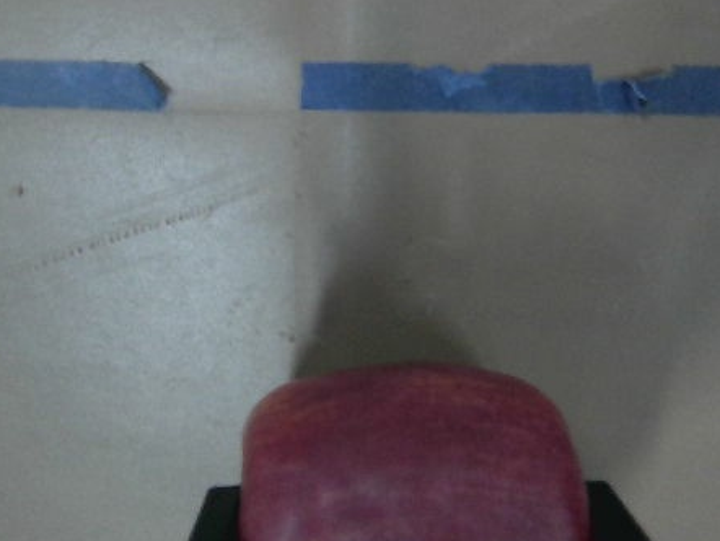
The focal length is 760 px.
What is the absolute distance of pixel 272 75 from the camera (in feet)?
0.52

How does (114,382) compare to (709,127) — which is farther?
(114,382)

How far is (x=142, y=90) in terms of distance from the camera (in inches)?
6.31

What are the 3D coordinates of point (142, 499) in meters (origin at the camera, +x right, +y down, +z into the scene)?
(-0.058, 0.061, 0.202)

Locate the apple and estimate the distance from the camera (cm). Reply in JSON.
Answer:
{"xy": [412, 491], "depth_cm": 12.6}

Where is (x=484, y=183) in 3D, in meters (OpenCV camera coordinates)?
(0.027, -0.019, 0.163)

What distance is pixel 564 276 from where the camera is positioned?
170mm

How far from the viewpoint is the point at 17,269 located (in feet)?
0.59

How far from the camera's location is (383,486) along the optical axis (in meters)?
0.13

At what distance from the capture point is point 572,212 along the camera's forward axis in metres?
0.17

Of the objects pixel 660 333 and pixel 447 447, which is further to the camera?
pixel 660 333

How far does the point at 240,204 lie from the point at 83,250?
0.04 meters

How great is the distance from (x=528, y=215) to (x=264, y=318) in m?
0.07

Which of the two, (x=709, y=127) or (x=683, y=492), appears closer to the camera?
(x=709, y=127)

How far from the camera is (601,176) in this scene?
161 mm

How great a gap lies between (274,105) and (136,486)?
0.356ft

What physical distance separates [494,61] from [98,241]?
0.319ft

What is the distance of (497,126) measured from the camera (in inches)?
6.24
